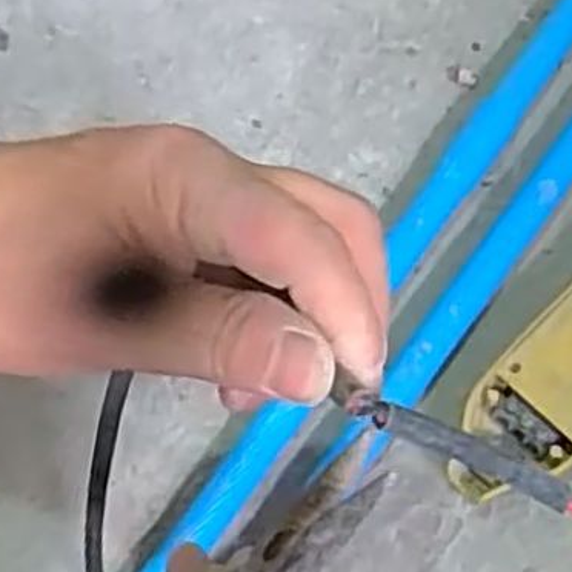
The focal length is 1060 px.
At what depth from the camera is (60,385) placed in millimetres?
537

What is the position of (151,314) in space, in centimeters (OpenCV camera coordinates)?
(-3.1, 0.7, 25.4)

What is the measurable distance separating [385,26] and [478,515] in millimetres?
275

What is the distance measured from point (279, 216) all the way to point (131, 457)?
11.65 inches

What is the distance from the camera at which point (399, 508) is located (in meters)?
0.501

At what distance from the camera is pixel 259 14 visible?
0.612m

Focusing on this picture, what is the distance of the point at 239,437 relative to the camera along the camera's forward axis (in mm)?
524

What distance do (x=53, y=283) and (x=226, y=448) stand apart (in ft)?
0.931

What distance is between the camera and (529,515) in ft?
1.605

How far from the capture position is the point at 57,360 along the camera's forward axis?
10.10 inches

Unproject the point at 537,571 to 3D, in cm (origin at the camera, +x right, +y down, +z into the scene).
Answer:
(11.8, 13.4, 48.0)

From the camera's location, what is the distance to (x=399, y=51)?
593mm

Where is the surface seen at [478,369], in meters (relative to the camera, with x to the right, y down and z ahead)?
(0.093, 0.040, 0.500)

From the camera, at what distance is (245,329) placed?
25.2 centimetres

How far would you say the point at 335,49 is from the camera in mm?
598
